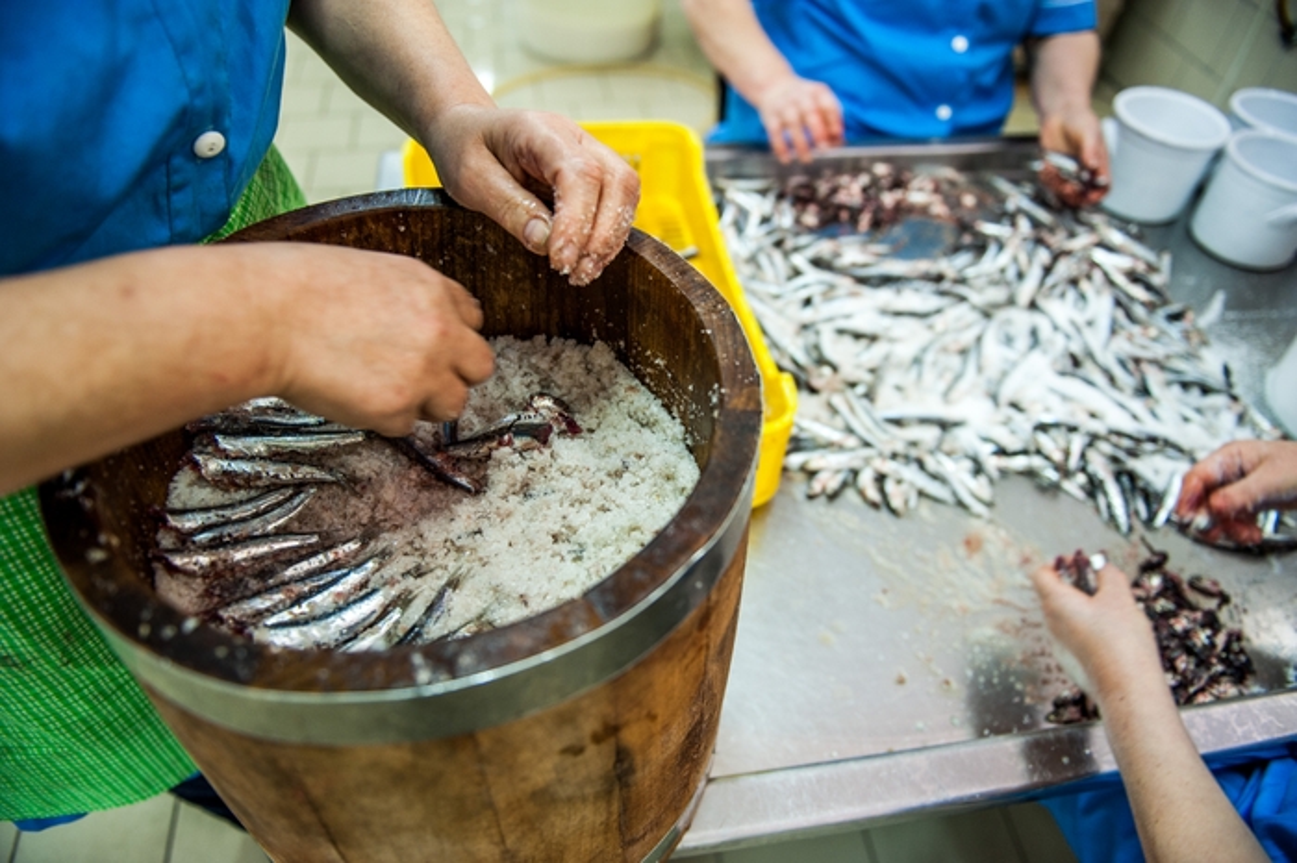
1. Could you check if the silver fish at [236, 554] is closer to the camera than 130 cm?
Yes
